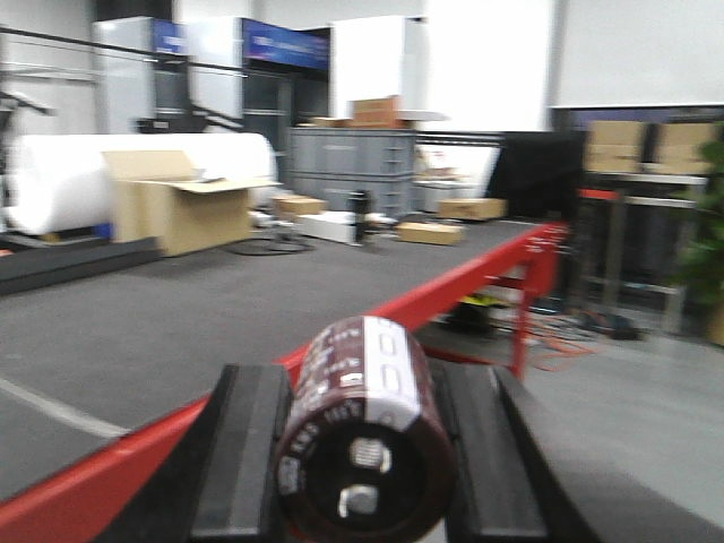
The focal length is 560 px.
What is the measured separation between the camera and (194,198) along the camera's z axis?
6.922 ft

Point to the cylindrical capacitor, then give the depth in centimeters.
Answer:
(362,434), 9.2 centimeters

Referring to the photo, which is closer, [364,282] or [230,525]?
[230,525]

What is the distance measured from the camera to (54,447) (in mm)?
703

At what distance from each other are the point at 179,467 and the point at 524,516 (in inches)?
2.04

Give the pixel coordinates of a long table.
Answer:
[453, 289]

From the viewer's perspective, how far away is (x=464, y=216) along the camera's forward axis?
2.920 meters

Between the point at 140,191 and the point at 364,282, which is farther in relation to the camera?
the point at 140,191

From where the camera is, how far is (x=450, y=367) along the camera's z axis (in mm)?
113

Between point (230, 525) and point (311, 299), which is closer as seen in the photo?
point (230, 525)

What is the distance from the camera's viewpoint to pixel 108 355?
1003 millimetres

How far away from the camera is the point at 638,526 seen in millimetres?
67

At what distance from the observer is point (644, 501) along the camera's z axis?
72 millimetres

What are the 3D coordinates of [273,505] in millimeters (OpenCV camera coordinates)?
(-13, 37, 82)

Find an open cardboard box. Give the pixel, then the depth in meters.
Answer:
(182, 208), 2.057 meters

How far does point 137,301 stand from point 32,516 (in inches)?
29.83

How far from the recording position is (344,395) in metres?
0.092

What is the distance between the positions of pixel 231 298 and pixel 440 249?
0.888 m

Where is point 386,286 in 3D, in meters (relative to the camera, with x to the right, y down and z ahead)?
(0.064, 0.086, 1.417)

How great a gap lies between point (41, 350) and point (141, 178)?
40.03 inches

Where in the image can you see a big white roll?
(68, 174)
